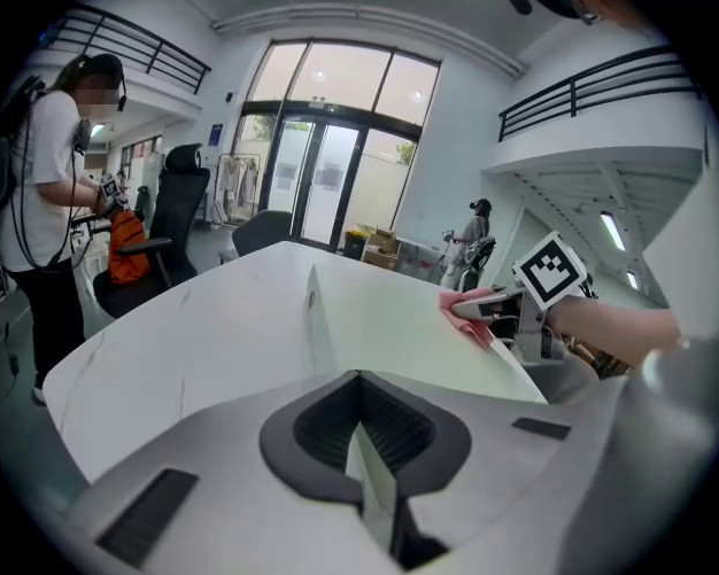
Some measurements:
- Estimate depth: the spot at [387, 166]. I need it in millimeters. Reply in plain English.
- Along the camera's viewing axis, the spot at [387, 166] is 2684 millimeters out.
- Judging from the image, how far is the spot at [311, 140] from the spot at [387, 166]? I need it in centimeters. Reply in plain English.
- As the crow flies, the spot at [311, 140] to the spot at [387, 166] is 144.0 centimeters.
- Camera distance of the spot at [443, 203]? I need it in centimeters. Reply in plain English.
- The distance between the lens and the spot at [443, 203] is 265.3 centimeters.
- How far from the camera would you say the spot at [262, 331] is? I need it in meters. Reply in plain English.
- The camera sees the spot at [262, 331] at a depth of 0.208 meters.
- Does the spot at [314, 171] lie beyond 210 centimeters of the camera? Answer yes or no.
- Yes.
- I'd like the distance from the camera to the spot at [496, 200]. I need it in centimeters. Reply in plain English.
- Relative to the camera, the spot at [496, 200] sits at a depth of 251.9 centimeters.
